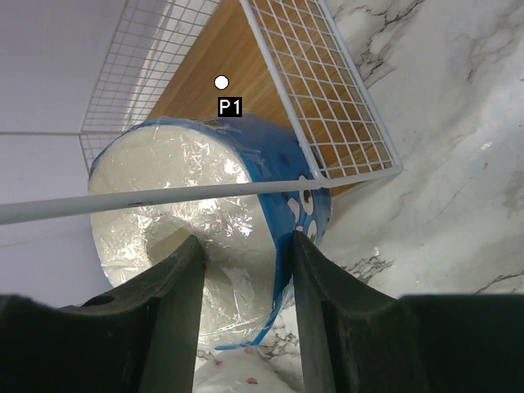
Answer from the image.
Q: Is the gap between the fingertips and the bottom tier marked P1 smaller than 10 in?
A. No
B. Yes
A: B. Yes
